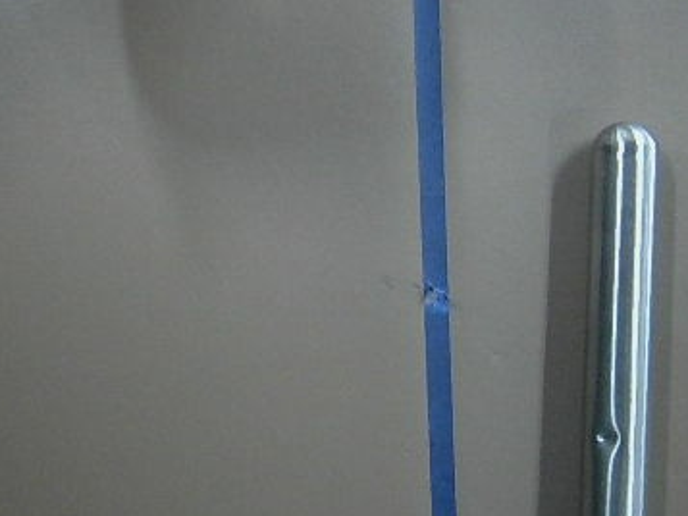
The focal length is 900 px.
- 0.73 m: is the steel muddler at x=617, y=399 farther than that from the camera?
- No
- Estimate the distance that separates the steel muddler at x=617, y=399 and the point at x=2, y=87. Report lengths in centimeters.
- ~26.4 cm
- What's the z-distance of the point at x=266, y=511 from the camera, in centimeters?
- ~36.2 cm
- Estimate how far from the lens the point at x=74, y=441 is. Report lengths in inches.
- ~14.0 in
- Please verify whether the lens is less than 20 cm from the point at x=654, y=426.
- No
